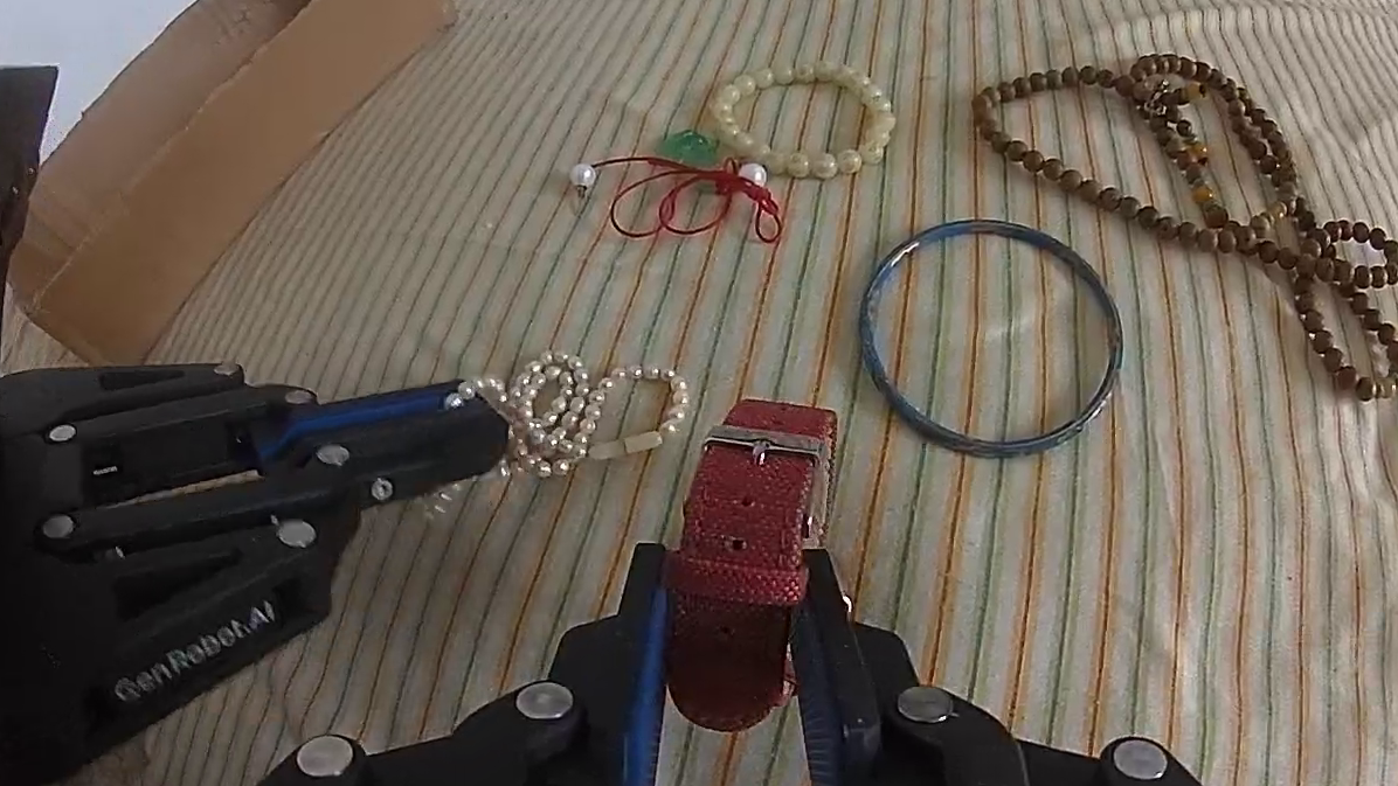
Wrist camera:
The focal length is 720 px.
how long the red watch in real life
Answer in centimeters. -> About 5.7 centimeters
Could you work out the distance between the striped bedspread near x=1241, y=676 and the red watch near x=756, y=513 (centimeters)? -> About 12.1 centimeters
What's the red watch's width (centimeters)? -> About 2.0 centimeters
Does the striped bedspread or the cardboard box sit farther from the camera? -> The cardboard box
